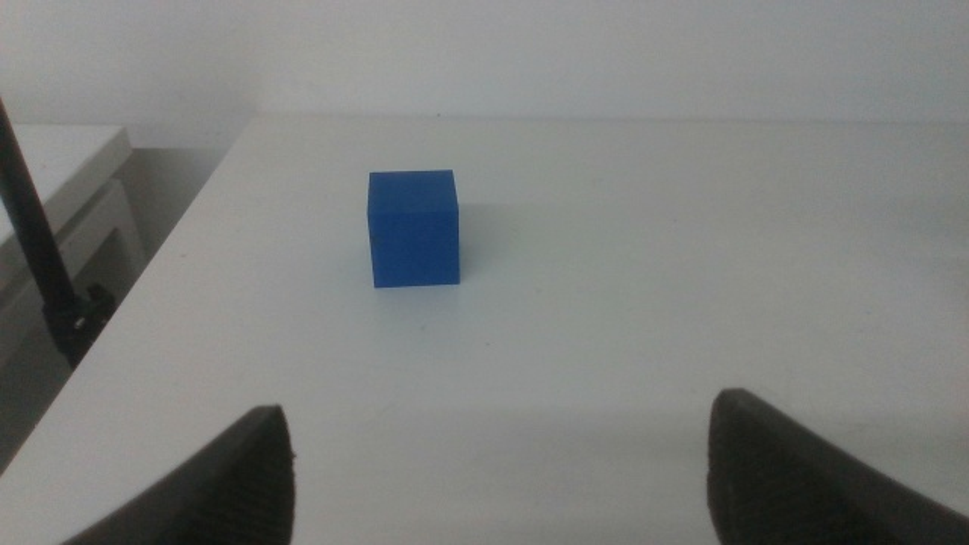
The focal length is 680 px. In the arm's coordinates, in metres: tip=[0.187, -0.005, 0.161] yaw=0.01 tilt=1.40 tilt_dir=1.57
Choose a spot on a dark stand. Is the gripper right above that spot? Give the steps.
Dark stand: pixel (46, 258)
Going straight down, the gripper lands: below the image
Offset right in the image ≈ -0.278 m
Offset up in the image ≈ 0.298 m
Image right, in the arm's axes = (cos(yaw), sin(yaw)) = (cos(0.01), sin(0.01)) = (1.000, 0.010)
Image up, in the arm's axes = (-sin(yaw), cos(yaw)) = (-0.010, 1.000)
Move = offset right × image right + offset up × image up = -0.278 × (1.000, 0.010) + 0.298 × (-0.010, 1.000) = (-0.281, 0.295) m
New position = tip + move = (0.187, -0.005) + (-0.281, 0.295) = (-0.094, 0.290) m
Length of the move = √((-0.281)² + 0.295²) = 0.407 m
Lined up (within 0.02 m)? 0.407 ≥ 0.02, so no
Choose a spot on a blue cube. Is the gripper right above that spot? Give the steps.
Blue cube: pixel (412, 227)
Going straight down, the gripper lands: below the image
Offset right in the image ≈ -0.040 m
Offset up in the image ≈ 0.251 m
Image right, in the arm's axes = (cos(yaw), sin(yaw)) = (cos(0.01), sin(0.01)) = (1.000, 0.010)
Image up, in the arm's axes = (-sin(yaw), cos(yaw)) = (-0.010, 1.000)
Move = offset right × image right + offset up × image up = -0.040 × (1.000, 0.010) + 0.251 × (-0.010, 1.000) = (-0.043, 0.251) m
New position = tip + move = (0.187, -0.005) + (-0.043, 0.251) = (0.144, 0.246) m
Length of the move = √((-0.043)² + 0.251²) = 0.255 m
Lined up (within 0.02 m)? 0.255 ≥ 0.02, so no
